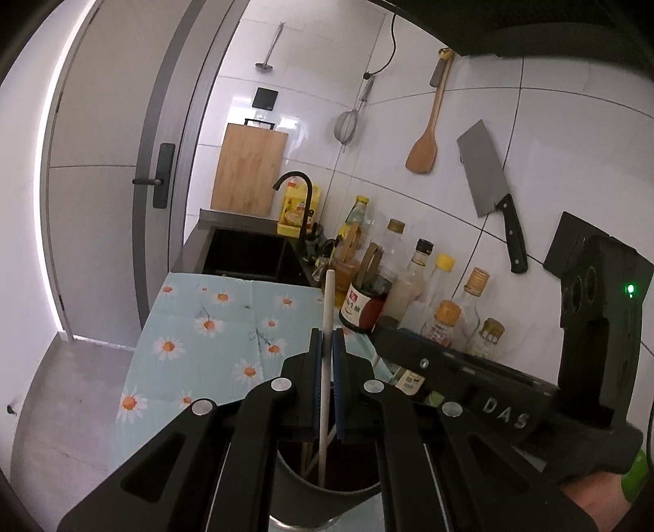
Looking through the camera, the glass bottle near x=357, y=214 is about 693 mm away.
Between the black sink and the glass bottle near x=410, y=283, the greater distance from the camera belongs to the black sink.
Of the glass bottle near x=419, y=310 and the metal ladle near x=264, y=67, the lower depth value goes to the glass bottle.
